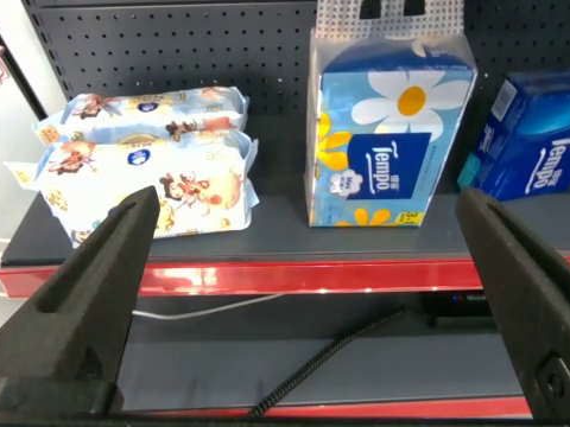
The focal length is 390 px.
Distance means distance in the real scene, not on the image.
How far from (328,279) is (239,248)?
0.107m

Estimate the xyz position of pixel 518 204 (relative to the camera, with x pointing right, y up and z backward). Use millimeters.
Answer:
(300, 11, -511)

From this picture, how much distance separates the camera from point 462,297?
0.814m

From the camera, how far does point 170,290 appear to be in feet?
1.467

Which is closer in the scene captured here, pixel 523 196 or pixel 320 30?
pixel 320 30

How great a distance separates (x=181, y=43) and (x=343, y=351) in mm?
618

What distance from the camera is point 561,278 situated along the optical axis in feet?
0.297

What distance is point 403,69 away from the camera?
33.2 centimetres

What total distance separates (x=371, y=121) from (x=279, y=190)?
0.607 feet

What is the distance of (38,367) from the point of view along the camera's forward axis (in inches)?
2.58

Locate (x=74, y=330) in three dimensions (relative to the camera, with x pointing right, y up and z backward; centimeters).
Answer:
(-4.0, -2.2, -7.3)

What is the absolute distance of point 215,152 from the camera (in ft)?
1.330

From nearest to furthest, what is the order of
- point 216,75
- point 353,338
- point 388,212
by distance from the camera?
point 388,212
point 216,75
point 353,338

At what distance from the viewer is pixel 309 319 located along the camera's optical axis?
2.660ft

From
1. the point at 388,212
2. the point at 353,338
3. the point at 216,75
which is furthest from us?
the point at 353,338

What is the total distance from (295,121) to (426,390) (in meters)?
0.536

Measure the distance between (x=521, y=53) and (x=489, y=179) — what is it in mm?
240

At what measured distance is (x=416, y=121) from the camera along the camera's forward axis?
0.366 meters

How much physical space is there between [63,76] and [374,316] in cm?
70.4

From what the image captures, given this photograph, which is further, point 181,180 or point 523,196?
point 523,196

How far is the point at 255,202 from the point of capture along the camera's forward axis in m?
0.494

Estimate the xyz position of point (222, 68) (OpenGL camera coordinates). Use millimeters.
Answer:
(-91, 214, -577)
